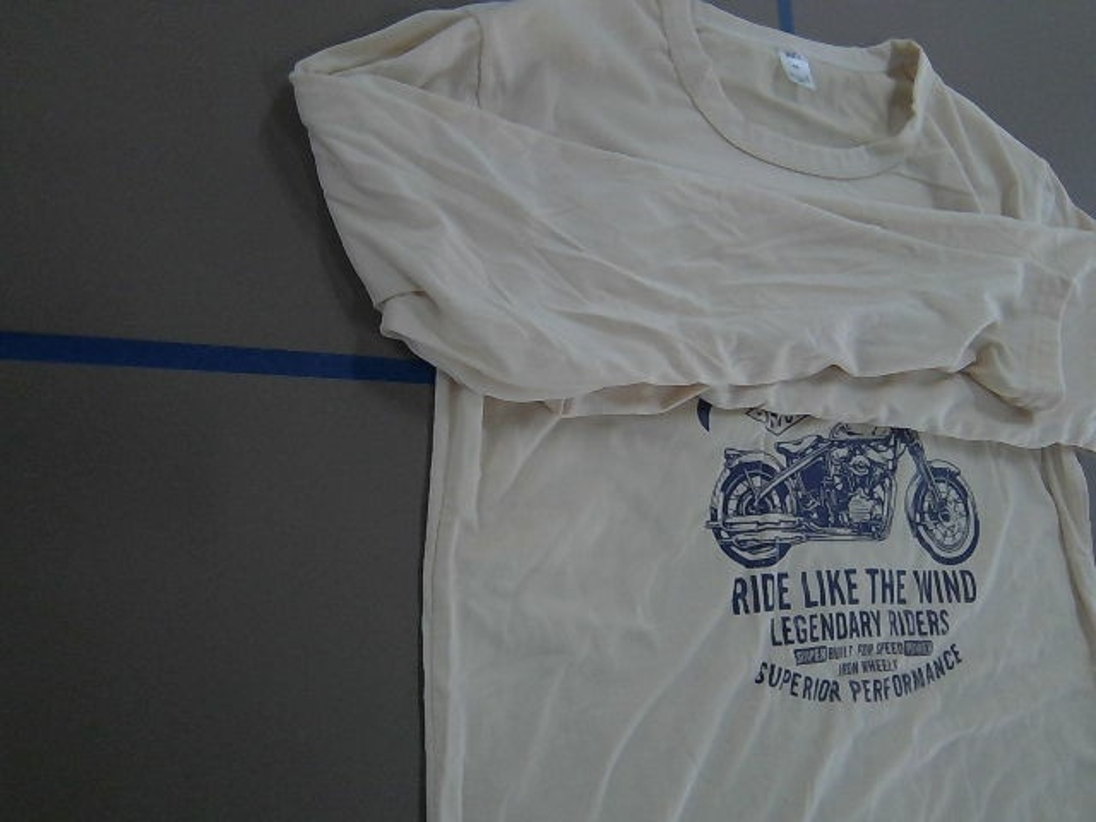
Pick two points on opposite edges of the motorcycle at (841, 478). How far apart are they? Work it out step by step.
Physical size ≈ 5.9 cm
Opposite edges: (841, 423), (842, 540)
Size in pixels = √((842 - 841)² + (540 - 423)²) = 117 px
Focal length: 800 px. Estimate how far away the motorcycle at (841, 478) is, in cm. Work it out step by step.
Depth = focal length × physical size / size in pixels = 800 × 5.9 / 117 = 40.3 cm
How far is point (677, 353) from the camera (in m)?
0.360
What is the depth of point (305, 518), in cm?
29.6
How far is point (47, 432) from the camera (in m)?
0.268
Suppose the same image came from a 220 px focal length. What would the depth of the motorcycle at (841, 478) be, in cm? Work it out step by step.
Depth = focal length × physical size / size in pixels = 220 × 5.9 / 117 = 11.1 cm
